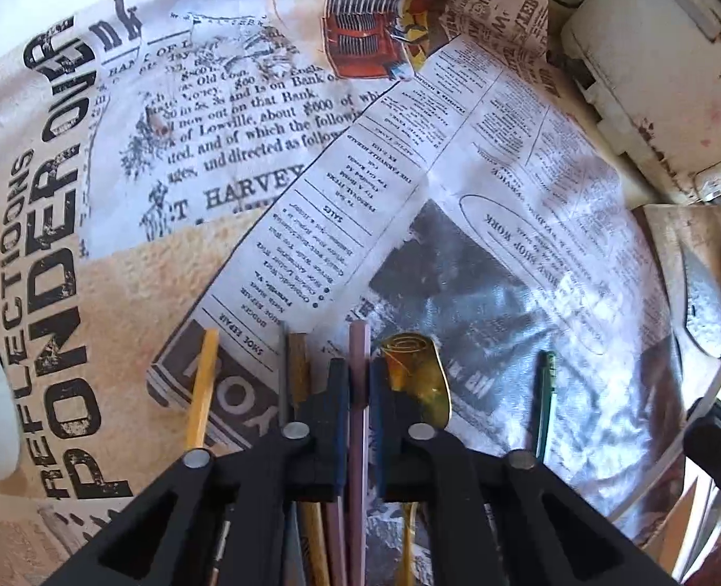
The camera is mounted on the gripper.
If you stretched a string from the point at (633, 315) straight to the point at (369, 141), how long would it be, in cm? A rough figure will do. approx. 22 cm
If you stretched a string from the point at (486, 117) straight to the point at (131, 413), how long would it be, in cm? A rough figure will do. approx. 25 cm
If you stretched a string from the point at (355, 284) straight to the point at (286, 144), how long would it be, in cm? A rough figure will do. approx. 8 cm
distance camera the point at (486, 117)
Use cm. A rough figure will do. approx. 18 cm
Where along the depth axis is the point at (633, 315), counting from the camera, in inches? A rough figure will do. approx. 7 in
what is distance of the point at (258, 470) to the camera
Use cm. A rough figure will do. approx. 6 cm
